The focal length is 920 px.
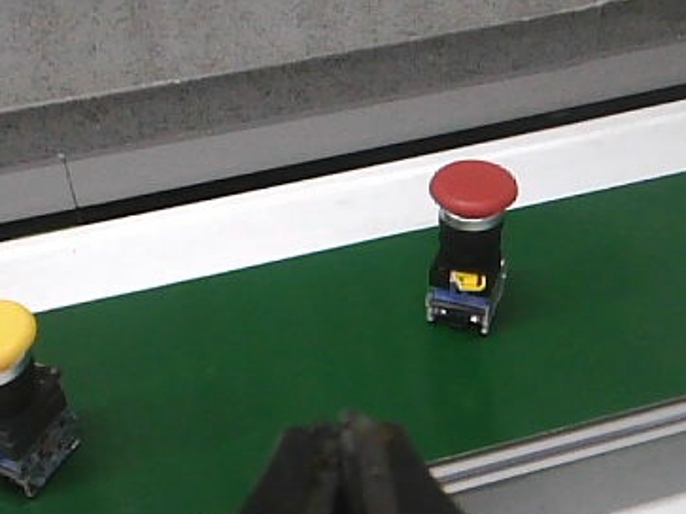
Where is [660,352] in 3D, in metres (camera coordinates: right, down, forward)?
(0.143, 0.043, 0.421)

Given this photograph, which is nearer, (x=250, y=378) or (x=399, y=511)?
(x=399, y=511)

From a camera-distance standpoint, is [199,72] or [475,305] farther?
[199,72]

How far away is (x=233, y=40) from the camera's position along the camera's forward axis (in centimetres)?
62.1

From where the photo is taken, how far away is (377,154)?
0.68m

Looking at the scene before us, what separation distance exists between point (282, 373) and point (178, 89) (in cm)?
24.0

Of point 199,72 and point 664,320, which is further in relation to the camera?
point 199,72

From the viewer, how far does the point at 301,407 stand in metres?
0.41

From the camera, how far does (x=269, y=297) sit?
46.4 centimetres

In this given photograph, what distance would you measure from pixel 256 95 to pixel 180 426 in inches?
10.72

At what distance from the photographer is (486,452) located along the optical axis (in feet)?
1.26

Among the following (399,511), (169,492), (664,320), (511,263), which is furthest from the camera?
(511,263)

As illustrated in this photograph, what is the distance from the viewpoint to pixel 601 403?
0.40m

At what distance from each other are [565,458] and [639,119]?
38.1 centimetres

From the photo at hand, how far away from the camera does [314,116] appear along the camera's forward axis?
0.63 meters

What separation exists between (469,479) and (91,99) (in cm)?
33.7

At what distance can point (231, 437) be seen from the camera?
15.54 inches

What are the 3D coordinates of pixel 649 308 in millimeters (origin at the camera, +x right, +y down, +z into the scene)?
(146, 25, 443)

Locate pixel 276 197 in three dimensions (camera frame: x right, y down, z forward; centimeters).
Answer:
(-4.6, -4.1, 64.4)

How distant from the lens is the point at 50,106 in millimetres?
568

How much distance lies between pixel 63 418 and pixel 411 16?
0.38m

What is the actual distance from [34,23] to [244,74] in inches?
6.69

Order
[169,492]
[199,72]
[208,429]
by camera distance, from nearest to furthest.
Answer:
[169,492] < [208,429] < [199,72]
